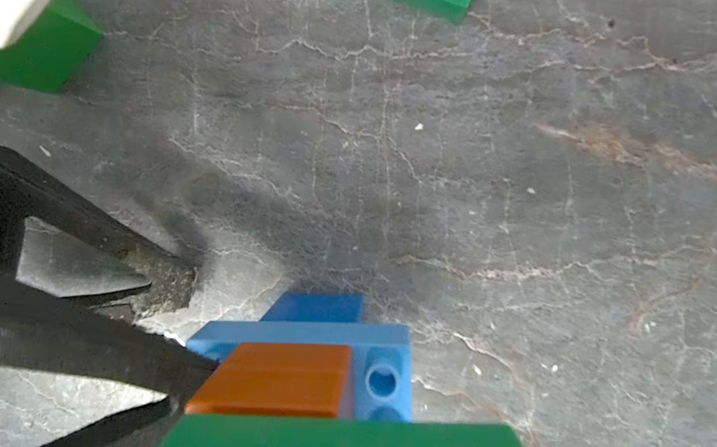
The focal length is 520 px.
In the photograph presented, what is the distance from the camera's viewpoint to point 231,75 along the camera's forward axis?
0.197m

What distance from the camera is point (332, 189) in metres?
0.198

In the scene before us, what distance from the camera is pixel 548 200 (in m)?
0.194

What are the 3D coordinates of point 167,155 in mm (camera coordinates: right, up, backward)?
(-76, 26, -201)

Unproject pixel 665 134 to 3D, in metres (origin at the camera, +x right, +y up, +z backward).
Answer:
(0.110, 0.031, -0.189)

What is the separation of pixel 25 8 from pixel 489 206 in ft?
0.507

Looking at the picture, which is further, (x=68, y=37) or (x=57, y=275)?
(x=57, y=275)

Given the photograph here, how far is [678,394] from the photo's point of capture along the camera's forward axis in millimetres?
197

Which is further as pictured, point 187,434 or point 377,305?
point 377,305

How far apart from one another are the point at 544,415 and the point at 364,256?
87 millimetres

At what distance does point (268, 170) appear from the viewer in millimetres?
199

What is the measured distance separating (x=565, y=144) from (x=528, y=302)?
5.6 centimetres

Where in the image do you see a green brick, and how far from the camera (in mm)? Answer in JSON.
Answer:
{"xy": [39, 51], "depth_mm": 177}

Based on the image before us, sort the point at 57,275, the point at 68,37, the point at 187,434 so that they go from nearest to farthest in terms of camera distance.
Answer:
1. the point at 187,434
2. the point at 68,37
3. the point at 57,275

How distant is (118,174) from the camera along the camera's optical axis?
7.99 inches

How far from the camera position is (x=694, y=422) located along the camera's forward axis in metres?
0.198

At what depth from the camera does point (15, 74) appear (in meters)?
0.176

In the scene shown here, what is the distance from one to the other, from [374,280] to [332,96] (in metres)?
0.068
